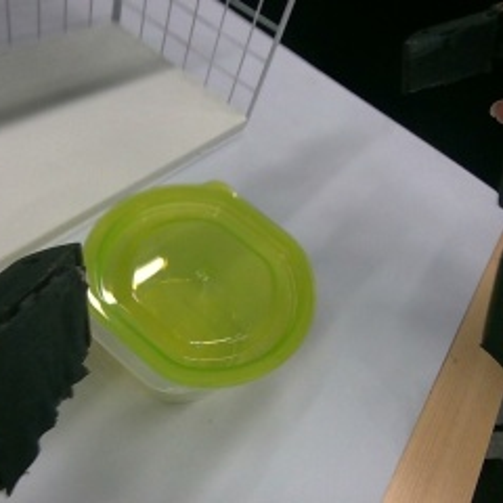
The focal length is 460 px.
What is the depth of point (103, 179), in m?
0.284
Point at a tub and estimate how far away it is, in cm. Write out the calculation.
Pixel: (200, 288)
Opposite edges: (105, 216), (282, 364)
Span in pixels = √((282 - 105)² + (364 - 216)²) = 231 px
Physical span ≈ 10.0 cm
Depth = focal length × physical span / span in pixels = 460 × 10.0 / 231 = 19.9 cm
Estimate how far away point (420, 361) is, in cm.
29.4
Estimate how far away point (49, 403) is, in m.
0.077
